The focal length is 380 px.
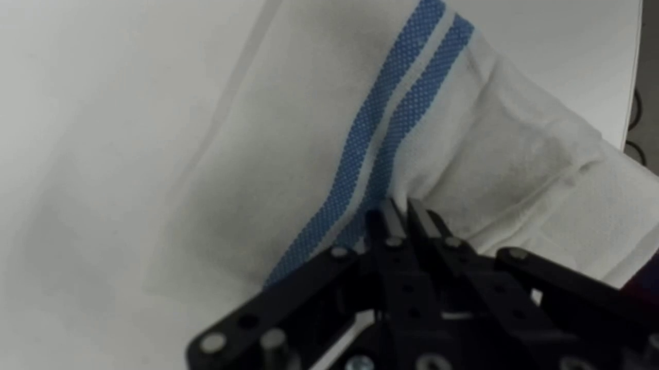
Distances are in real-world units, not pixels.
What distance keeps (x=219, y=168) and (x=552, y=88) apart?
0.153 metres

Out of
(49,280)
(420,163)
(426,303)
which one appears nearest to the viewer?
(426,303)

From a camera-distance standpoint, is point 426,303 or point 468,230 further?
point 468,230

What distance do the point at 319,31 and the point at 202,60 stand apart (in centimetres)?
5.7

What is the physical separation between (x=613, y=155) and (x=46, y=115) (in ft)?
0.848

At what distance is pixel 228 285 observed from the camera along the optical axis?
0.181 m

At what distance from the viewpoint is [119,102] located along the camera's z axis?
0.178 meters

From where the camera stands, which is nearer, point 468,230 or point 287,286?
point 287,286

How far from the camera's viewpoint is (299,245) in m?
0.174

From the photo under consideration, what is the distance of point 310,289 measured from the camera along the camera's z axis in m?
0.102

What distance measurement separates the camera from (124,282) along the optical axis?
0.604ft

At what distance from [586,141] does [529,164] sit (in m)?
0.025

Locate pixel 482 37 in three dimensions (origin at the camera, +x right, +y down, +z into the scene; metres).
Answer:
(0.062, -0.062, 0.156)

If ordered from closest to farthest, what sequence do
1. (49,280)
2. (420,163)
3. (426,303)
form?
(426,303)
(420,163)
(49,280)

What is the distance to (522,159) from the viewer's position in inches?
6.32

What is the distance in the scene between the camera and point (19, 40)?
17.9cm

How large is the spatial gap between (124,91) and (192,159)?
0.149ft

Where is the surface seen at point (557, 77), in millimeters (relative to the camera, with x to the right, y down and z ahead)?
(99, -48, 166)

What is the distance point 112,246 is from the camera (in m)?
0.183

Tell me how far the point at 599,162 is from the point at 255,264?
0.159 m

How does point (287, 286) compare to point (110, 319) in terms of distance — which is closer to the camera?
point (287, 286)

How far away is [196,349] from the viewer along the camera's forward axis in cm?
8.1

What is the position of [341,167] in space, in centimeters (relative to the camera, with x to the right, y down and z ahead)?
(0.4, -0.8, 16.7)
